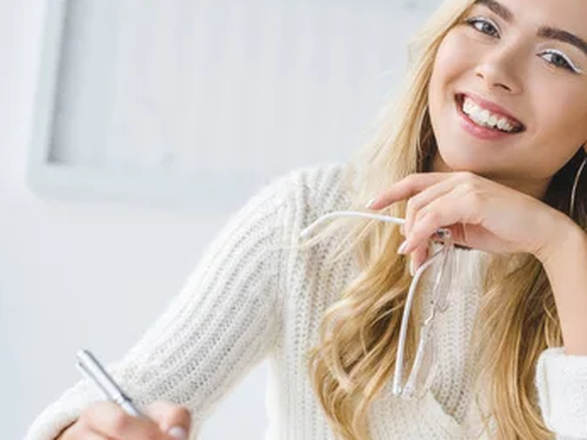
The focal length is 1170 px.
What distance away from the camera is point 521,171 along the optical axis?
144 centimetres

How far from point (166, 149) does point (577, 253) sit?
1.32 m

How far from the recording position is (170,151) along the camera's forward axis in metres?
2.40

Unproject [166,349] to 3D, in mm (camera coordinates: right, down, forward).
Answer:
(-141, 144, 1309)

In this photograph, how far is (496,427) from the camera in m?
1.40

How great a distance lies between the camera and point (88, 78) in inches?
94.2

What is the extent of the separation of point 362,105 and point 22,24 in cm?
72

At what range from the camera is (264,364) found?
2.35m

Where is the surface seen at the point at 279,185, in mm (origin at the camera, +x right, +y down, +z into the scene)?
(-17, -44, 1497)

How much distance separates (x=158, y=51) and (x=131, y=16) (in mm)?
91

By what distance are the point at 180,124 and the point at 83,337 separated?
0.48 meters

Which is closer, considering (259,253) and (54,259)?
(259,253)

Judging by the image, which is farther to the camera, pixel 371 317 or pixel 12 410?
pixel 12 410

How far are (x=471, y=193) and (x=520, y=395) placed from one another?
31cm

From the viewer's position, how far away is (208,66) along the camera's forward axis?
2.43 m

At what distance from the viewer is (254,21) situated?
2.45 m

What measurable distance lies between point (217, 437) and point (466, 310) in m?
1.00

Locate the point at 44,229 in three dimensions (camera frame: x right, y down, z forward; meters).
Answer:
(-0.50, 0.02, 2.38)

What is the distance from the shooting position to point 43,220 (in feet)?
7.81

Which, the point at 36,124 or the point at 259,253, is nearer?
the point at 259,253

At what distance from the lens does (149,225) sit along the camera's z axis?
2397 mm
